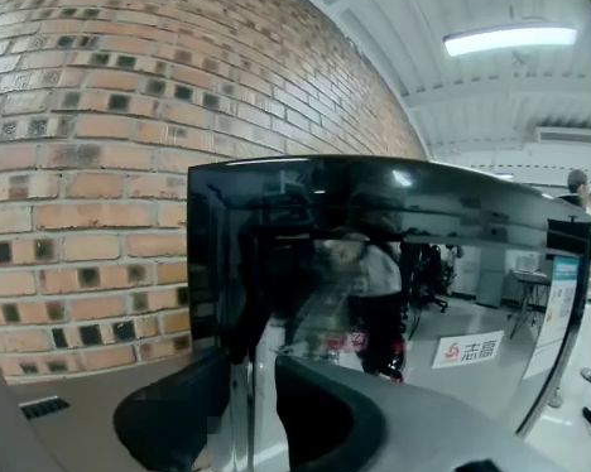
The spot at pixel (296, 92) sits 25 inches from the camera.
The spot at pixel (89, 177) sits 9 inches from the camera.
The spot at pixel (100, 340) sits 9 inches from the camera.
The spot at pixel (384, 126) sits 52 inches from the camera.
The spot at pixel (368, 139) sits 42 inches from the camera.
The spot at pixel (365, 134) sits 41 inches from the camera.
